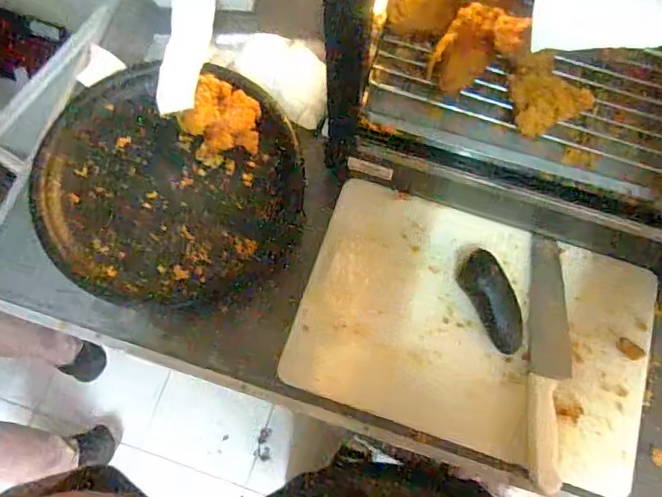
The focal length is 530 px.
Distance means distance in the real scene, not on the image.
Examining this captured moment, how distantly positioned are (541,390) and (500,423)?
0.067 metres

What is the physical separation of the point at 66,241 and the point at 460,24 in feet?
1.803

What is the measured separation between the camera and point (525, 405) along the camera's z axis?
65.3 cm

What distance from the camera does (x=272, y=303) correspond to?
0.697 meters

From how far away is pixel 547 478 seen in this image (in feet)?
2.020

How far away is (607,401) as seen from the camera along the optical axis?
0.664 metres

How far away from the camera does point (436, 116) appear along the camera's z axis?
2.207 feet

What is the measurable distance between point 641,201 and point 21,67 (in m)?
1.666

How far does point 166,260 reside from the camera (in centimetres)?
69.0

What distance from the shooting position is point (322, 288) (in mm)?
681

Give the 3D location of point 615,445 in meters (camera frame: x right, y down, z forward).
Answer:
(0.344, 0.238, 0.646)

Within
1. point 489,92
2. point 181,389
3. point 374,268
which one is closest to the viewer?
point 489,92

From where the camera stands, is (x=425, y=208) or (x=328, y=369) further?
(x=425, y=208)

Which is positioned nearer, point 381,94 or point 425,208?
point 381,94

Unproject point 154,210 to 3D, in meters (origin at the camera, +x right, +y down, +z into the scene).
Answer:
(-0.237, -0.051, 0.712)

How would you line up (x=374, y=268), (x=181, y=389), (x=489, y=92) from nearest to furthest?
(x=489, y=92) → (x=374, y=268) → (x=181, y=389)

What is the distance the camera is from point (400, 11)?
60.2cm

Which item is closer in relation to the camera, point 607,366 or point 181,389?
point 607,366

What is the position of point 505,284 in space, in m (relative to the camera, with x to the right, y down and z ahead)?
(0.224, 0.046, 0.680)

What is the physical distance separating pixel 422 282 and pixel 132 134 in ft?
1.467

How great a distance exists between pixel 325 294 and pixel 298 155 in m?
0.192

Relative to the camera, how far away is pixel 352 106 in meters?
0.657

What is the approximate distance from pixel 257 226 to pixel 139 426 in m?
0.924
